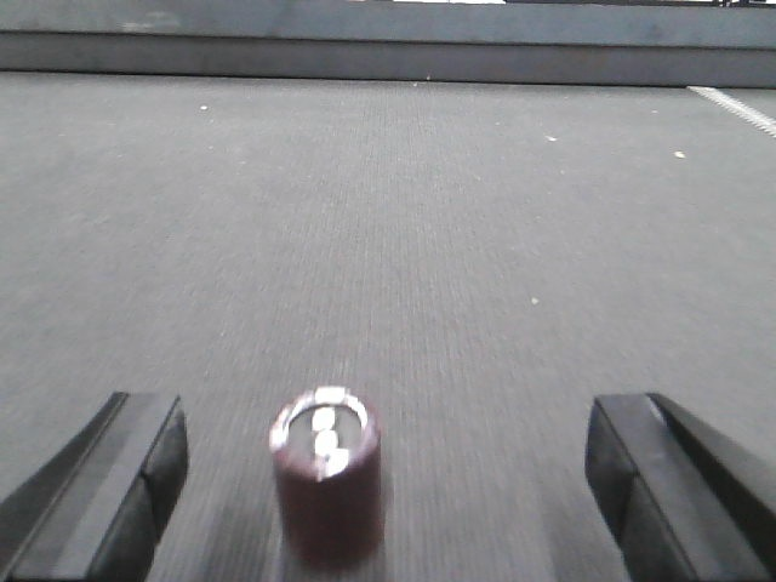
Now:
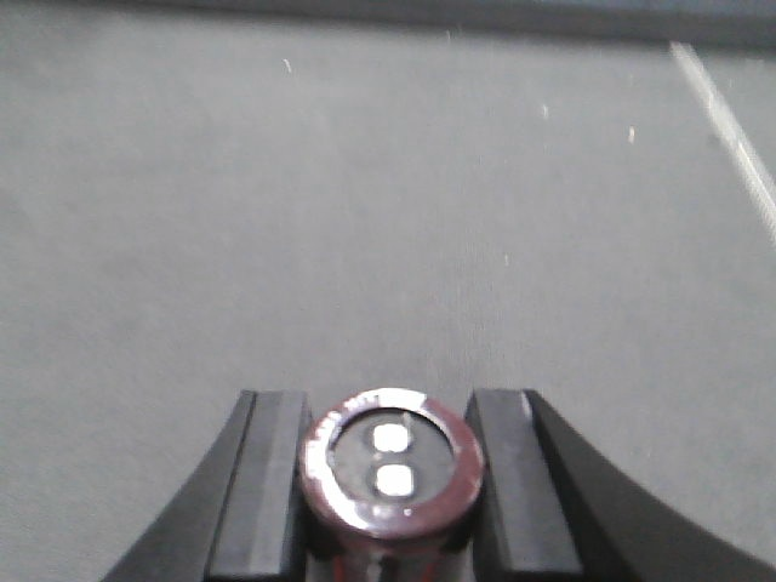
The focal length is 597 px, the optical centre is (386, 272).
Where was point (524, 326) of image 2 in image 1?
[534, 415]
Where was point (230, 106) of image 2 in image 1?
[24, 128]
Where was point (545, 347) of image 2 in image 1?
hidden
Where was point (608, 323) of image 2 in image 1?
[697, 397]
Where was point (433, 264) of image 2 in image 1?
[339, 314]
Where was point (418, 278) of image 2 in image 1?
[309, 337]
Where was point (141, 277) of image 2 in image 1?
out of view
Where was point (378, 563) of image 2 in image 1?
moved
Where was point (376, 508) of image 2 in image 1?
moved
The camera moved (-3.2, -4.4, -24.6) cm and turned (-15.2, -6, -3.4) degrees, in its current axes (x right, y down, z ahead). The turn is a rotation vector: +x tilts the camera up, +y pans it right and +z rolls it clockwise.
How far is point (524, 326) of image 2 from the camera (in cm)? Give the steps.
Match in image 1: (534, 415)
Lens distortion: small
With the camera's turn undone = (534, 415) rotated by (15.2, 6, 3.4) degrees = (593, 266)
Shift in x = 593 − 524 = 69 px
Pixels from centre = 593 − 386 = 207 px
Depth = (focal length × move right − pixels from centre × move ahead) ÷ shift = (597 × (-3.2) − 207 × (-24.6)) ÷ 69 = (-1910.4 − (-5092.2)) ÷ 69 = 3181.8 ÷ 69 = 46.1 cm
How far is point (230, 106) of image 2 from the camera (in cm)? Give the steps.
Match in image 1: (24, 128)
Lens distortion: small
With the camera's turn undone = (24, 128) rotated by (15.2, 6, 3.4) degrees = (85, -63)
Shift in y = -63 − 106 = -169 px
Pixels from centre = -63 − 272 = -335 px
Depth = (focal length × move down − pixels from centre × move ahead) ÷ shift = (597 × (-4.4) − (-335) × (-24.6)) ÷ (-169) = (-2626.8 − 8241) ÷ (-169) = -10867.8 ÷ (-169) = 64.3 cm
